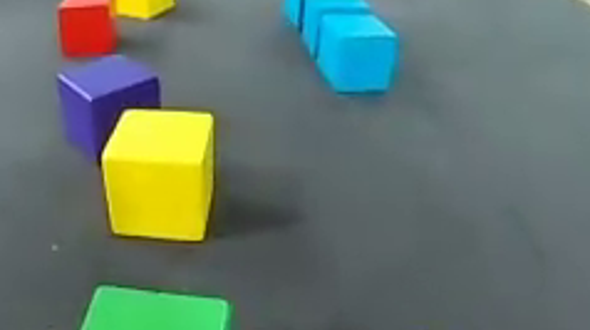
Reading the objects left to right like words in a sentence, does the blue cube at (358, 45) come before or after the purple cube at (105, 88)?
[a] before [b] after
[b]
If the blue cube at (358, 45) tows the purple cube at (105, 88) behind it, which way is the pair heading in the image, right or left?
[a] right [b] left
[a]
Sorting detections by x ascending, would the yellow cube at (159, 150) come after or before an object sitting exactly at the image centre?
[a] before [b] after
[a]
